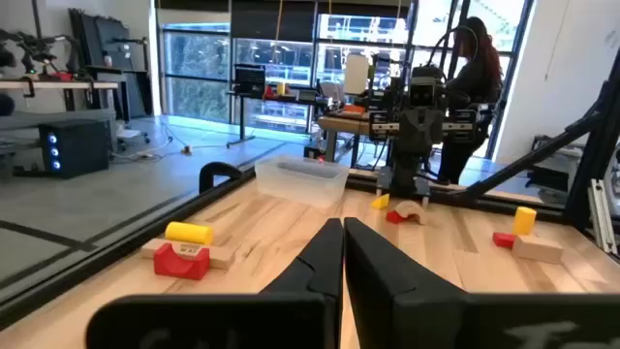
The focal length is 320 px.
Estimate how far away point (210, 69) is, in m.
5.237
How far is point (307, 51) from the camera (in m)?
4.840
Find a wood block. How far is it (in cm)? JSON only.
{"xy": [533, 247], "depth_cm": 50.7}
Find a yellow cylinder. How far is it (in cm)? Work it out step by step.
Position in the image: (181, 232)
Endpoints: (166, 230), (212, 236)
Size in the image = √((212 - 166)² + (236 - 230)²) = 46 px
Actual size ≈ 6.8 cm
Distance = focal length × actual size / size in the image = 320 × 6.8 / 46 = 47.3 cm
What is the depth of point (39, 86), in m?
2.688
